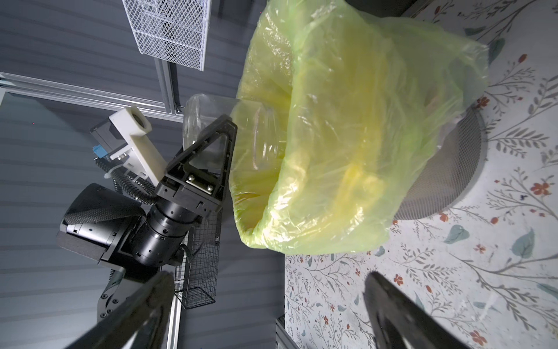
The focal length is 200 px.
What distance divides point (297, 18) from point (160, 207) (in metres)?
0.216

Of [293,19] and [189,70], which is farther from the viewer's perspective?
[189,70]

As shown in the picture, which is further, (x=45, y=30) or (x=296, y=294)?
(x=296, y=294)

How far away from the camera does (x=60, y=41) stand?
470 mm

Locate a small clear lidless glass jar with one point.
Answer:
(196, 114)

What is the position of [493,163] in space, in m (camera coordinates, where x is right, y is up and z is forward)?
(0.278, 0.010, 0.243)

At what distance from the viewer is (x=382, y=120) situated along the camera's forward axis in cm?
12.8

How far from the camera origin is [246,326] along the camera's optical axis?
72.8cm

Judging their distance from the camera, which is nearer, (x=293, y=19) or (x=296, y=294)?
(x=293, y=19)

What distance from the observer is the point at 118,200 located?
229 mm

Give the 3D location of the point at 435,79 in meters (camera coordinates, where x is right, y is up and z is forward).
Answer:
(0.127, 0.066, 0.150)

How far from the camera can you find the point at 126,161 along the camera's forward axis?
20.1 centimetres

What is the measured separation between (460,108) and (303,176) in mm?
146

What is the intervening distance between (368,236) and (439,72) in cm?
13.0

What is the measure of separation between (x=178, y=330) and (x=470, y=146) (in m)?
0.857

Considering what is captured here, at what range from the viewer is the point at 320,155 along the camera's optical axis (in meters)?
0.126

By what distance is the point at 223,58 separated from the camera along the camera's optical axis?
513mm

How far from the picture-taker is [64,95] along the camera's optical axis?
2.061 ft
